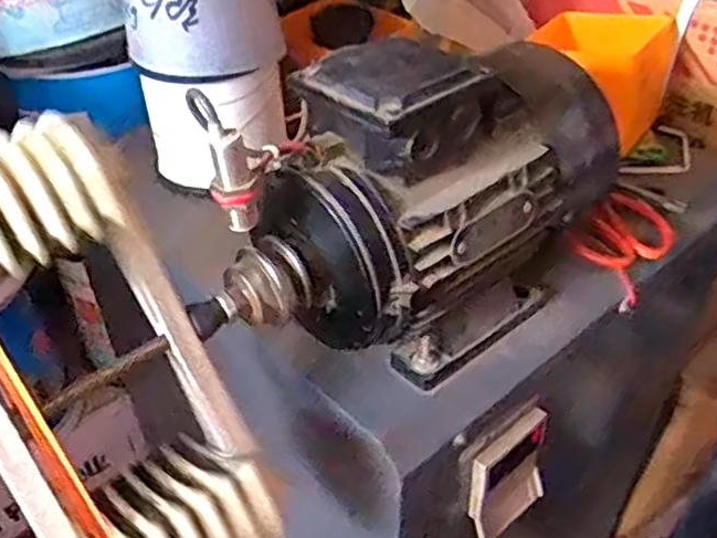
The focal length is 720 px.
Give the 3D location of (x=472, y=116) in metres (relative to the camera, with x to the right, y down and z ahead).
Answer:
(0.066, -0.089, 0.428)

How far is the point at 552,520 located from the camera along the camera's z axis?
97.3cm

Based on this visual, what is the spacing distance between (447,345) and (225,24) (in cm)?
28.5

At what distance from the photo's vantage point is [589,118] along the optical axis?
48.0 centimetres

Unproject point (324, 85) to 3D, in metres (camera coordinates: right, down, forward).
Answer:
(-0.020, -0.104, 0.411)

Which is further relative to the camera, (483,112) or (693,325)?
(693,325)

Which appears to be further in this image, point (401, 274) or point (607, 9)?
point (607, 9)

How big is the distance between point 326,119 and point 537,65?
0.155 meters

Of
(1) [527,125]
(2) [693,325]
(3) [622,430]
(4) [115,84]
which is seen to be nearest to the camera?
(1) [527,125]

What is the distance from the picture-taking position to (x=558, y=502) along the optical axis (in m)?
0.971

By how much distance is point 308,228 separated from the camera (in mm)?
422

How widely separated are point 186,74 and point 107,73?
0.491 ft

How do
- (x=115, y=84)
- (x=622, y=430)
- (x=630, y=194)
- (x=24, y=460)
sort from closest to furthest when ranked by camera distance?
(x=24, y=460) → (x=630, y=194) → (x=115, y=84) → (x=622, y=430)

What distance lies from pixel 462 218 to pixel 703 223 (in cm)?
25.9

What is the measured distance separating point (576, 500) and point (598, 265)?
54.2 centimetres

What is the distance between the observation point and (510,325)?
0.491m

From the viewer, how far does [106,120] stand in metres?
0.719

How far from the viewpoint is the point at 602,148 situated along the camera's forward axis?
48.4cm

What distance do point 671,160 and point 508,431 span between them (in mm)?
279

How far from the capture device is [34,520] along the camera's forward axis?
1.121 ft

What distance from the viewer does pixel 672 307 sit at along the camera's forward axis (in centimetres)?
83.2

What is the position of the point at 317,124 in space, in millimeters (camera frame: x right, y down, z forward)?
(-24, -84, 422)
